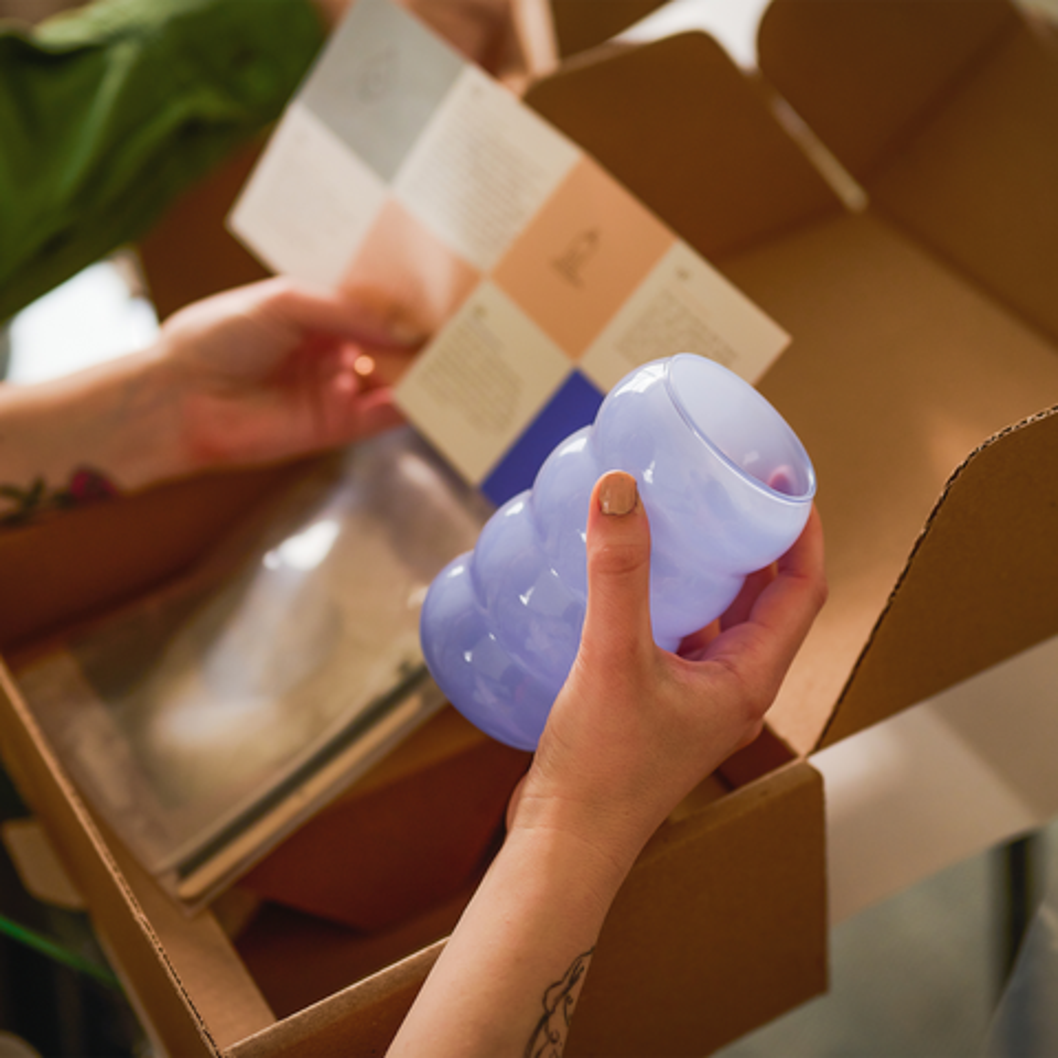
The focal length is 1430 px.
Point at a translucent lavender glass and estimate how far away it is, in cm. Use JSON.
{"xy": [541, 538], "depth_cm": 42.2}
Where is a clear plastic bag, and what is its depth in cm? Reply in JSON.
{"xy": [261, 668], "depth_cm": 53.7}
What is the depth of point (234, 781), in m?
0.515
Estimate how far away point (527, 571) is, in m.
0.424
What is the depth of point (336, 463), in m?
0.610
